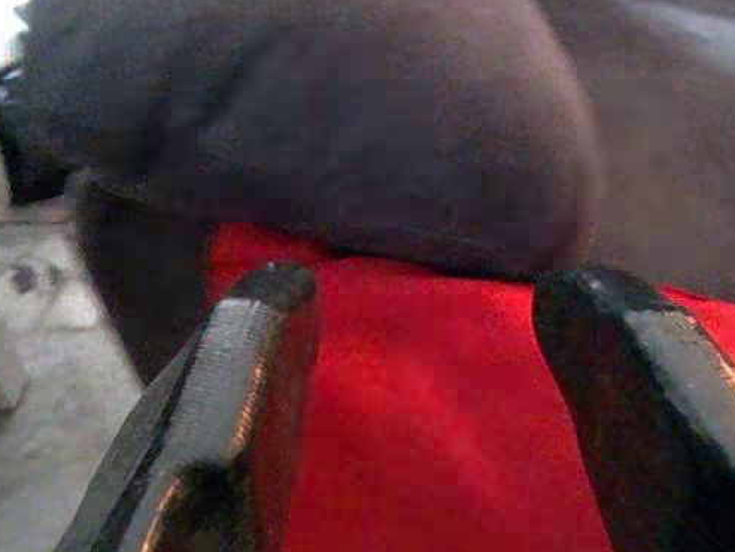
Say the depth of the point at x=537, y=108. In m, please. Around 0.241 m.
What distance separates the point at x=635, y=69 from the camera (m)? Around 0.440 m.
What's the depth to the point at x=380, y=364 (m)? Around 0.230 m.
Is it the point at x=15, y=352 or the point at x=130, y=142 that's closer to the camera? The point at x=130, y=142.
How far is it from the point at x=385, y=87 over to the point at x=15, y=352 (m)? Around 0.662 m.
